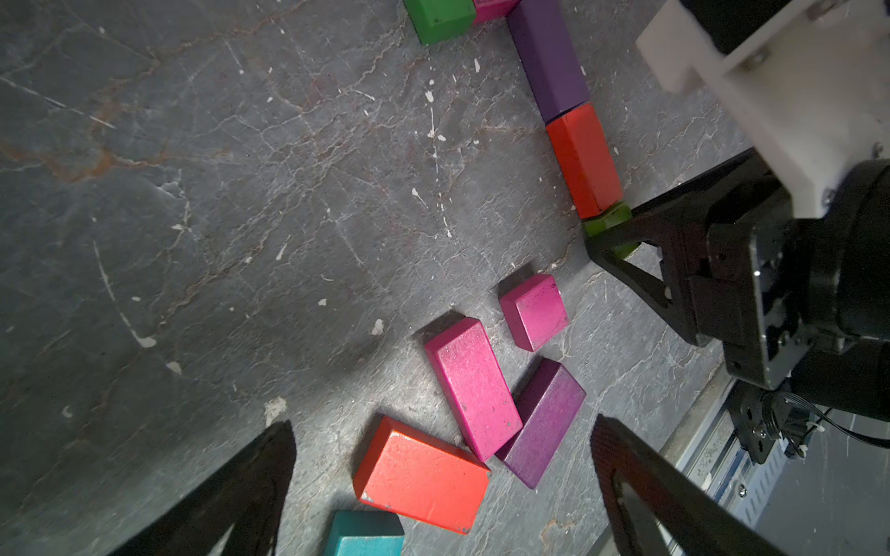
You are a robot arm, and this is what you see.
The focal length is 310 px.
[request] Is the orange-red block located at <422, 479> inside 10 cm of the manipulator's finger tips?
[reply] yes
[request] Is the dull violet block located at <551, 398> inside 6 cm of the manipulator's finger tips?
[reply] no
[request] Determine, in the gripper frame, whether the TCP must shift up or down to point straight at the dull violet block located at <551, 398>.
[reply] down
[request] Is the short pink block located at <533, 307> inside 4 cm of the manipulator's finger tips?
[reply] no
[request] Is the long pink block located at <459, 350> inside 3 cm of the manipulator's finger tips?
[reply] no
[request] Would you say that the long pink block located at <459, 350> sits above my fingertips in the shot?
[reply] yes
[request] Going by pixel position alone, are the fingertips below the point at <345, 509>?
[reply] no
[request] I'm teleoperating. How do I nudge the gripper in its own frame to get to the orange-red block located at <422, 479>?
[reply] 1.0 cm left / 5.7 cm down / 2.3 cm forward
